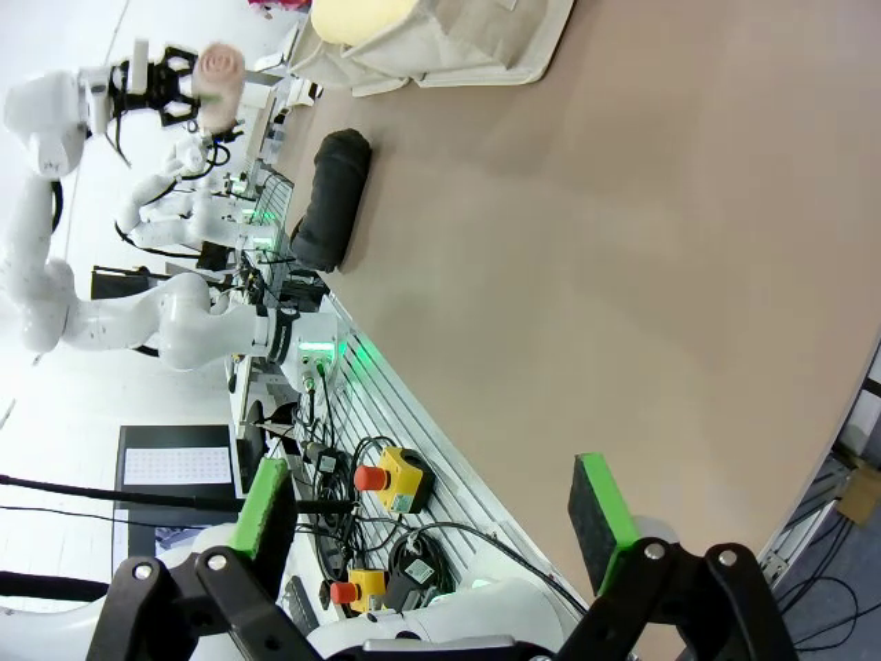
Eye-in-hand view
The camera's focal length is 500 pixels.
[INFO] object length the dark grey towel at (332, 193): 22 cm.
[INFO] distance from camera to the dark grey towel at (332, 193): 68 cm.
